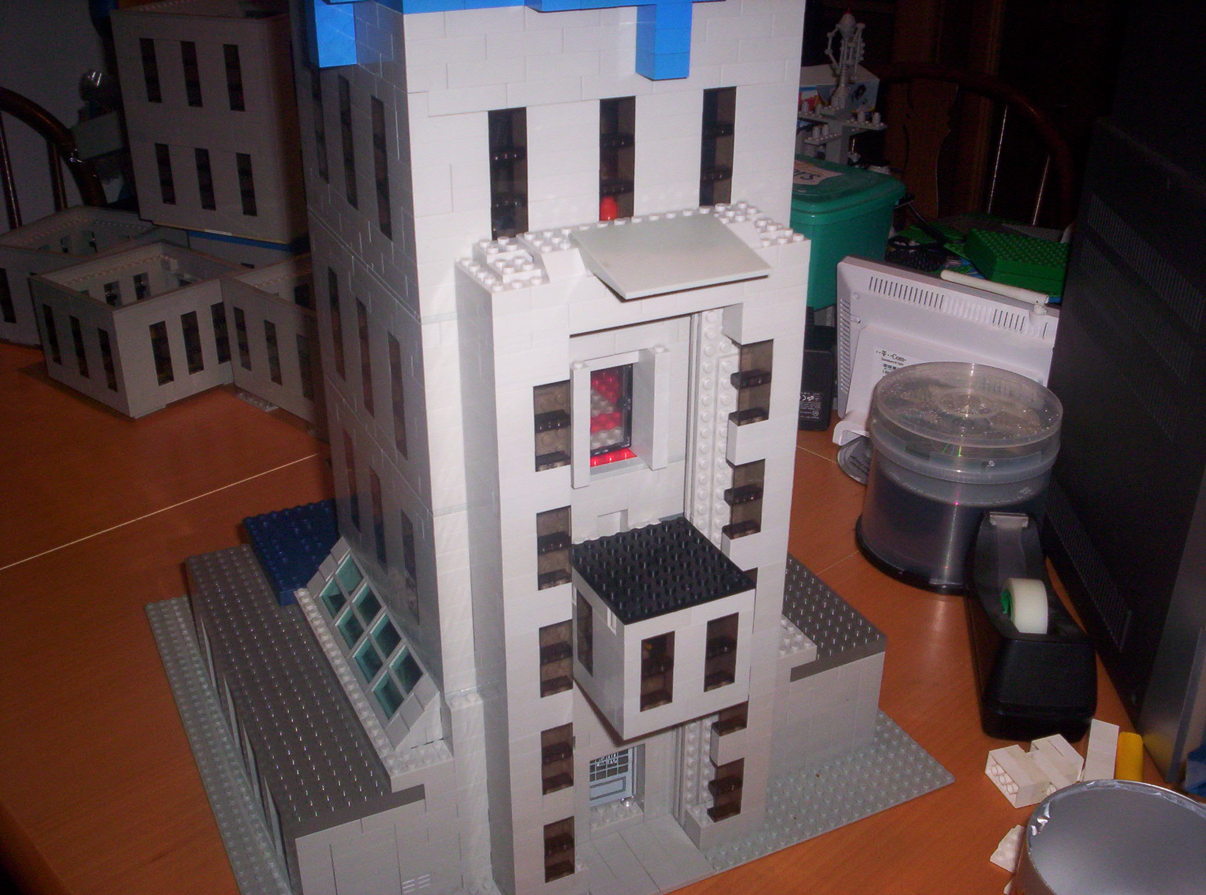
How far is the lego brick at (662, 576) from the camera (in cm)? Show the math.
Edge pixels: (574, 547), (753, 587)
Actual size: about 8.2 cm
Size in the image = sqrt((753 - 574)^2 + (587 - 547)^2) = 183 px
Focal length: about 1280 px
Depth = focal length * actual size / size in the image = 1280 * 8.2 / 183 = 57.4 cm
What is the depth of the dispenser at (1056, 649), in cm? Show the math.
Edge pixels: (1010, 511), (1039, 738)
Actual size: about 14.4 cm
Size in the image = sqrt((1039 - 1010)^2 + (738 - 511)^2) = 229 px
Depth = focal length * actual size / size in the image = 1280 * 14.4 / 229 = 80.5 cm
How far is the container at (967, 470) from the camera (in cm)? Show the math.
Edge pixels: (956, 361), (956, 591)
Actual size: about 16.6 cm
Size in the image = 591 - 361 = 230 px
Depth = focal length * actual size / size in the image = 1280 * 16.6 / 230 = 92.4 cm
